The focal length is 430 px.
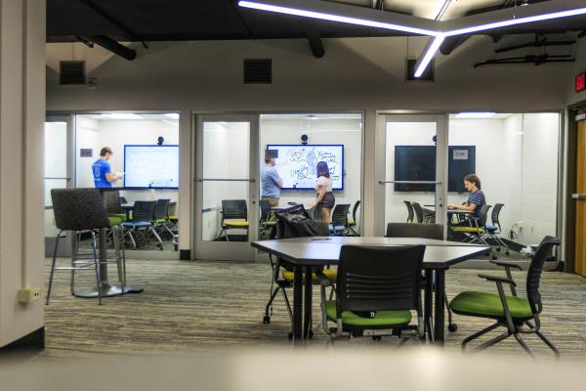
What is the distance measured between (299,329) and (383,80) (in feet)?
14.5

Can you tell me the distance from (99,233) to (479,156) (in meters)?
6.85

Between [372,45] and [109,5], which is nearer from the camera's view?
[109,5]

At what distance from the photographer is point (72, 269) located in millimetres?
3988

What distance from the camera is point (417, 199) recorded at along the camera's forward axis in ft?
20.6

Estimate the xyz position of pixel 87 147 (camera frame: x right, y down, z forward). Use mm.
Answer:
(-3521, -828, 7414)

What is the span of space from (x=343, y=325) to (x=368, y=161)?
4.09 meters

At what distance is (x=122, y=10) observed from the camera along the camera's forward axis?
15.4 ft

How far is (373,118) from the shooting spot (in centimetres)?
618

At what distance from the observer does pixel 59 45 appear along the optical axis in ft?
21.4

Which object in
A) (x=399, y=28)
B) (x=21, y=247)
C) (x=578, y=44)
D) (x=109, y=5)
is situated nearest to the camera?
(x=21, y=247)

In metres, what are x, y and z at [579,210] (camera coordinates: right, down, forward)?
(3.82, 0.20, 5.77)

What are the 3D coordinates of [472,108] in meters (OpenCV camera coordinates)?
(2.50, -1.22, 6.03)

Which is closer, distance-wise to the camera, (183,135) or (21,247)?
(21,247)

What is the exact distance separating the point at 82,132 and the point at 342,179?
5.03 m

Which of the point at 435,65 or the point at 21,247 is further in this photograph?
the point at 435,65

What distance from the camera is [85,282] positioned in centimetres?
512

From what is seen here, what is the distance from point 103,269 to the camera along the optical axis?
466cm

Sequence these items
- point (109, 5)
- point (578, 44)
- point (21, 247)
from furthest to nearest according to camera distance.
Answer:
point (578, 44)
point (109, 5)
point (21, 247)

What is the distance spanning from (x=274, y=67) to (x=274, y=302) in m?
3.52

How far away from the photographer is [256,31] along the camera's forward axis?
18.5ft

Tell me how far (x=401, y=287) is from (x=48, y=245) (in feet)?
20.7

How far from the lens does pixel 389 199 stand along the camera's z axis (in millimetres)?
6281
